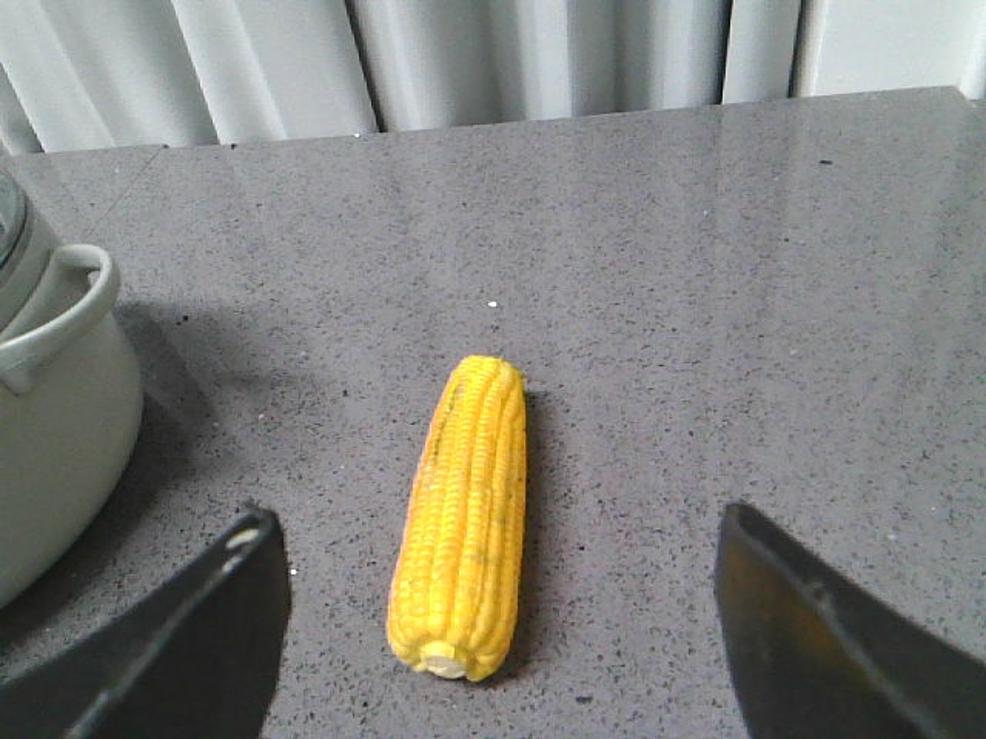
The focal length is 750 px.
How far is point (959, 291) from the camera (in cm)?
43.1
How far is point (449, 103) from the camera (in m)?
0.667
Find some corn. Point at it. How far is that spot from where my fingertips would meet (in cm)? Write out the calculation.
Where the fingertips would meet: pixel (503, 558), depth ≈ 11.7 cm
Corn: pixel (464, 514), depth ≈ 30.2 cm
Forward = object depth - fingertip depth = 30.2 - 11.7 = 18.5 cm
Right of the fingertips ≈ -1.5 cm
Down from the fingertips ≈ 3.3 cm
Distance = √(forward² + right² + down²) = √(18.5² + (-1.5)² + 3.3²) = 18.9 cm
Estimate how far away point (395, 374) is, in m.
0.440
